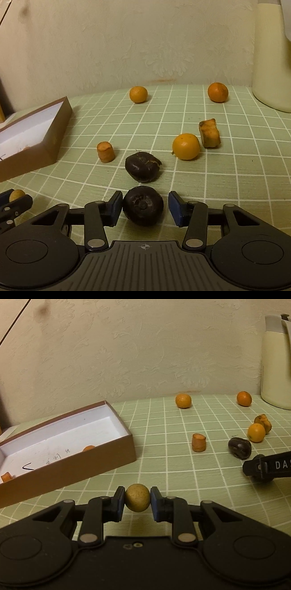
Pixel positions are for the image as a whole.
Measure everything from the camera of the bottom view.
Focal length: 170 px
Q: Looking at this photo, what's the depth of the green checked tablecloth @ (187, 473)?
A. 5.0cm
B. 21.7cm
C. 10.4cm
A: B
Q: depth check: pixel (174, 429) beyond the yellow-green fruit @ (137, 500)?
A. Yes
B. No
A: A
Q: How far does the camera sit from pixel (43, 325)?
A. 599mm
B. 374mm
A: B
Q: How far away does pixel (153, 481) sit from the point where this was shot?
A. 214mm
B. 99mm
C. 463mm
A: A
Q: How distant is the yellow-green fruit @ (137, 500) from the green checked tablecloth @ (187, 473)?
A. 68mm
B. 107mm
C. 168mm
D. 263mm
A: B
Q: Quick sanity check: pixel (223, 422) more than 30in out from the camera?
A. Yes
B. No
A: B
